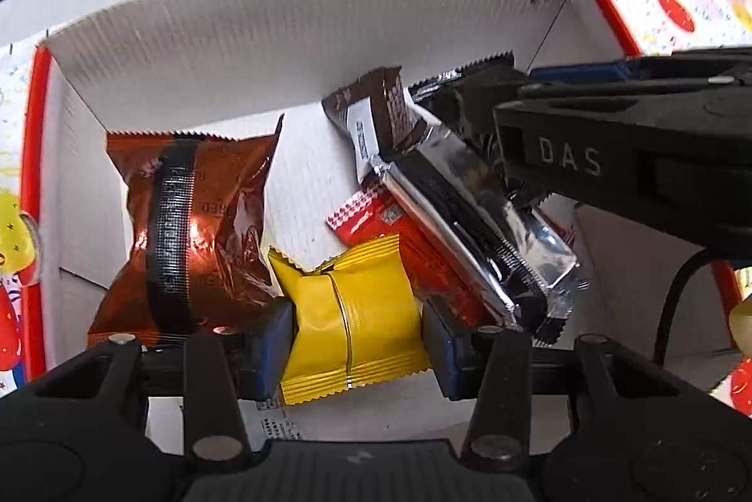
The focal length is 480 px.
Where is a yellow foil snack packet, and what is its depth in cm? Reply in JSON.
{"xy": [357, 314], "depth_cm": 14.0}
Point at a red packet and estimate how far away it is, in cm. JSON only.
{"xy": [371, 214], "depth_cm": 25.3}
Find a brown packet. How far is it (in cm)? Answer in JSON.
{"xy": [368, 110], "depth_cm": 24.7}
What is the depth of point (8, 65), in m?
0.295
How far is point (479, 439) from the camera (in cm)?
6.2
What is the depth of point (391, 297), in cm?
14.4
